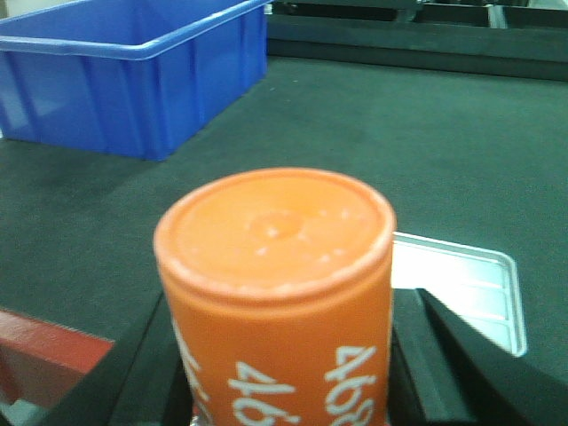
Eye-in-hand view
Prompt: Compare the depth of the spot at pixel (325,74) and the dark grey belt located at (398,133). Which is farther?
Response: spot at pixel (325,74)

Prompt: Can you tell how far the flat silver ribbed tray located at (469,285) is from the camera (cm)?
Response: 44.0

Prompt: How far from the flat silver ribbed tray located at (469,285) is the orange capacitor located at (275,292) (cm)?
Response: 42.3

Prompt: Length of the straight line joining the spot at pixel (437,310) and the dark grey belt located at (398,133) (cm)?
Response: 68.2

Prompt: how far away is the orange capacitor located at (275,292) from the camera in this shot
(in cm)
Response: 6.7

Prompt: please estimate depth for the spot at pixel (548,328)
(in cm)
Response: 39.4

